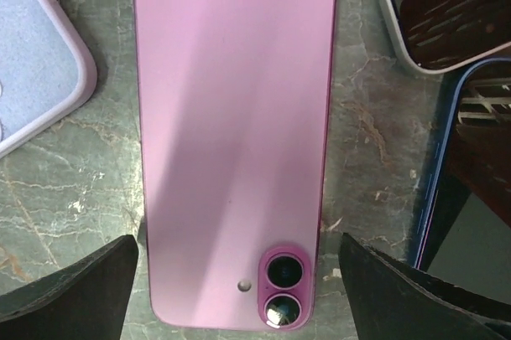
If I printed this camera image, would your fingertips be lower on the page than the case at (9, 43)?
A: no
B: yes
B
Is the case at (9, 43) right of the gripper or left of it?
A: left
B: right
A
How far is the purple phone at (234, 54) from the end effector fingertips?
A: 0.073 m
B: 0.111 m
A
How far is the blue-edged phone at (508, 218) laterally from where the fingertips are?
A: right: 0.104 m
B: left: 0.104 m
A
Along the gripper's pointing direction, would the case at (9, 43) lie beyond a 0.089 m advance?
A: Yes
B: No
B
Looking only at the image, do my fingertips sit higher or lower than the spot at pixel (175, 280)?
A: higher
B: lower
A
